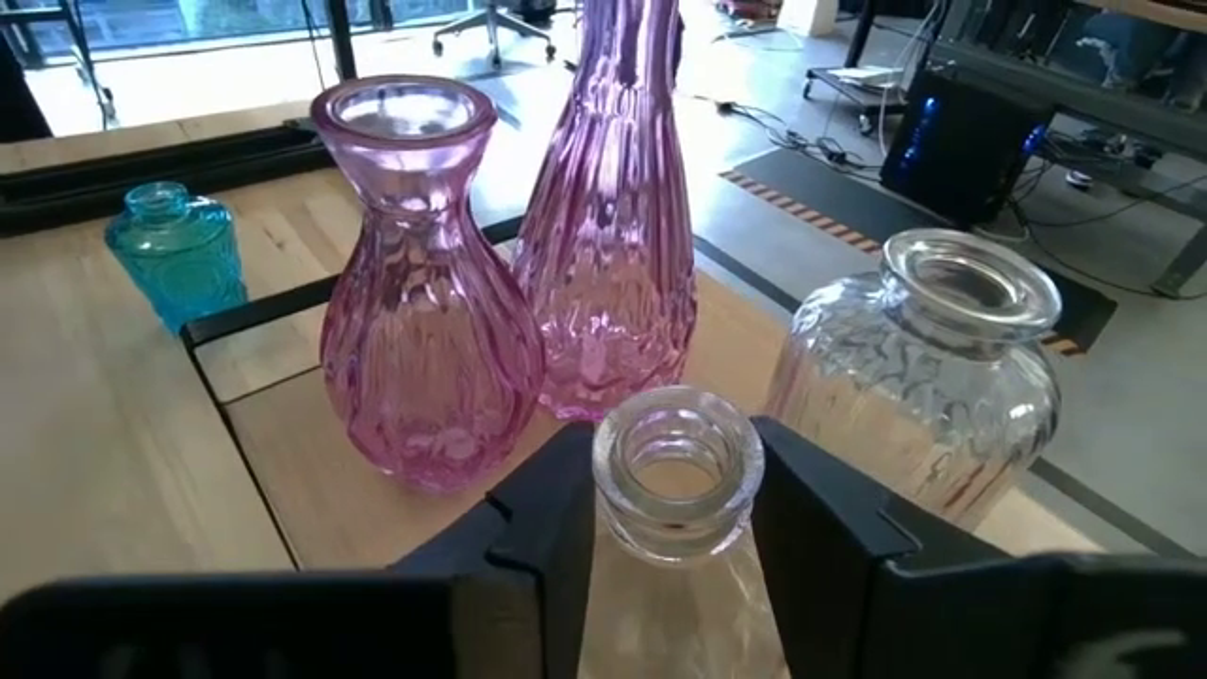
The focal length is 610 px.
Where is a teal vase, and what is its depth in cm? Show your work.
Location: (170, 238)
Endpoints: (137, 282), (230, 216)
Apparent size = sqrt((230 - 137)**2 + (282 - 216)**2) = 114 px
Actual size ~ 7.0 cm
Distance from the camera = focal length * actual size / apparent size = 610 * 7.0 / 114 = 37.5 cm
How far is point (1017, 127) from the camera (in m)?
2.241
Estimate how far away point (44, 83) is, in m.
2.489
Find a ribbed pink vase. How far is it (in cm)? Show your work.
Location: (434, 359)
Endpoints: (421, 78), (436, 491)
Apparent size = sqrt((436 - 421)**2 + (491 - 78)**2) = 413 px
Actual size ~ 11.0 cm
Distance from the camera = focal length * actual size / apparent size = 610 * 11.0 / 413 = 16.2 cm
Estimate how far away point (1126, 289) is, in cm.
224.1
